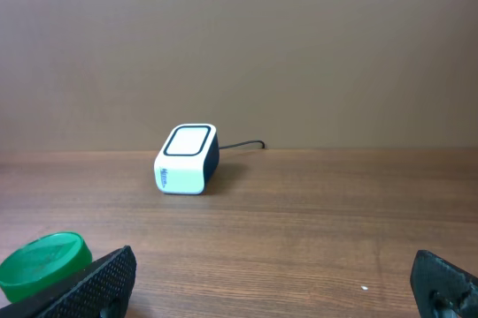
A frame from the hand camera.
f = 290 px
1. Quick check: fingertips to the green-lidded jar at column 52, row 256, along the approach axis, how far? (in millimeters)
120 mm
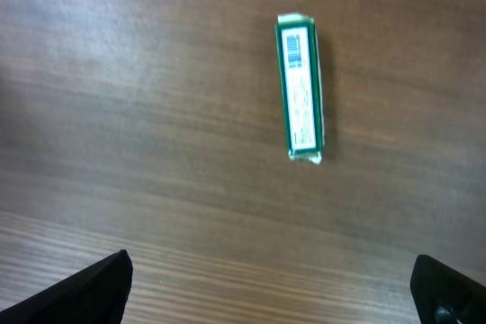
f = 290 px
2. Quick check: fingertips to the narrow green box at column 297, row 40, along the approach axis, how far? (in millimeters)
141 mm
